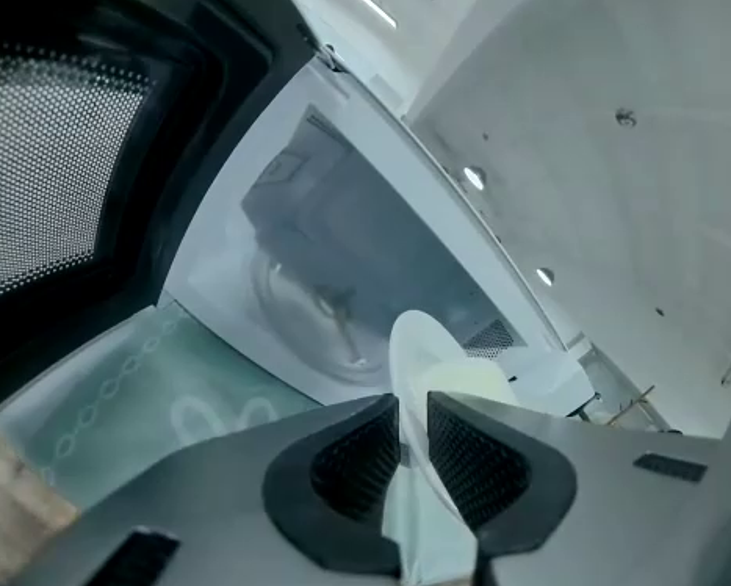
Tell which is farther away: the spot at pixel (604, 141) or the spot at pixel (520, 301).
spot at pixel (604, 141)
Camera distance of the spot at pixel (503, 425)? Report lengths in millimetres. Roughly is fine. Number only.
65
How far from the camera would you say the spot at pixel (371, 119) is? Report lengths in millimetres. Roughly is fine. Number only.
119
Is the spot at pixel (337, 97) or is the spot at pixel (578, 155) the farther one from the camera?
spot at pixel (578, 155)
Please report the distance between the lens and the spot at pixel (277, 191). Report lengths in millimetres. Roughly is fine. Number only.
305
